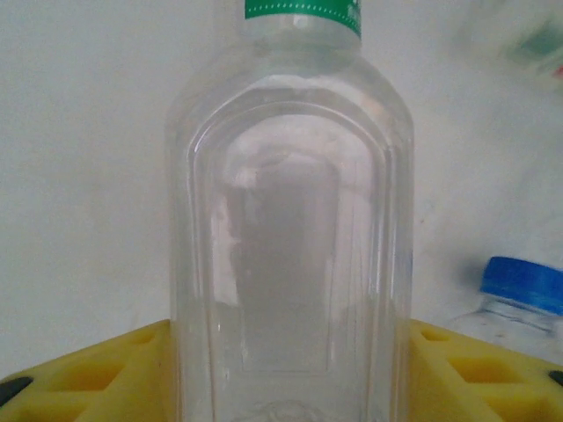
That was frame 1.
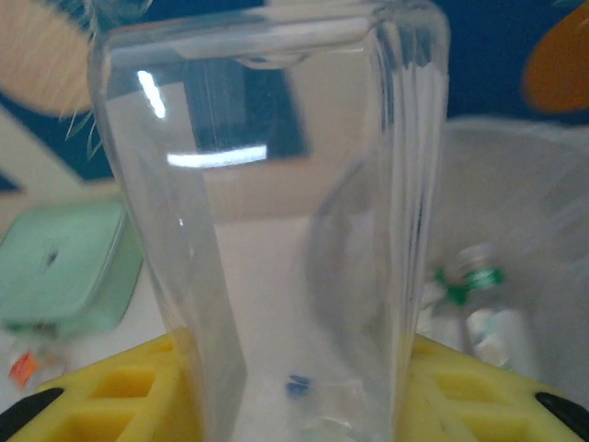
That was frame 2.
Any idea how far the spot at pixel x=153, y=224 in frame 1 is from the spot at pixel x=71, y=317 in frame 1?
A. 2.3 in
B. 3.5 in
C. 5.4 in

A

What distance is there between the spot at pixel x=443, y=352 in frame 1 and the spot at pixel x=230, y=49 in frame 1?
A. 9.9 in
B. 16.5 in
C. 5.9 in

C

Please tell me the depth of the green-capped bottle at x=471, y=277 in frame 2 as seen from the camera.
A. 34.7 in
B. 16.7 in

B

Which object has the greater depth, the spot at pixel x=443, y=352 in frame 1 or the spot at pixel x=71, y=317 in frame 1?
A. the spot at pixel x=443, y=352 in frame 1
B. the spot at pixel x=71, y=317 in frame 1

B

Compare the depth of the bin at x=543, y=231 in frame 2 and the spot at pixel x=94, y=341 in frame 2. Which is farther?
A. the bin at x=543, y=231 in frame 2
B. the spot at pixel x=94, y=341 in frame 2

B

